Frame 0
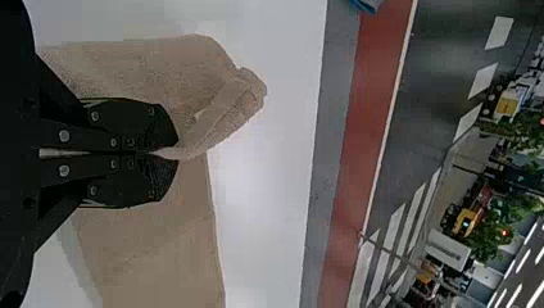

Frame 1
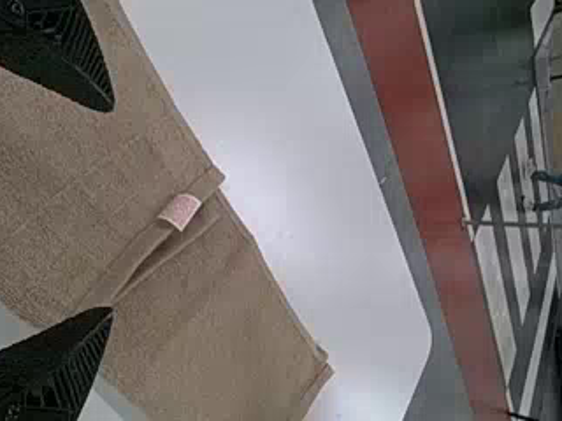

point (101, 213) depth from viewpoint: 0.25 m
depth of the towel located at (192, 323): 0.32 m
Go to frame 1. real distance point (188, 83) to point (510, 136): 4.78 m
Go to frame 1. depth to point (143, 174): 0.27 m
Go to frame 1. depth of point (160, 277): 0.29 m
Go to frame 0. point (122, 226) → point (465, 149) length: 7.69 m
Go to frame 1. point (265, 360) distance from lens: 0.38 m
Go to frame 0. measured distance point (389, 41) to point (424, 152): 2.53 m
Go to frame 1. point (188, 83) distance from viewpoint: 0.32 m
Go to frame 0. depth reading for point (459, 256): 6.14 m
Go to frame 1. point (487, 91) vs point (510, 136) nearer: point (487, 91)
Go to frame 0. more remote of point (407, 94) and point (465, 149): point (465, 149)
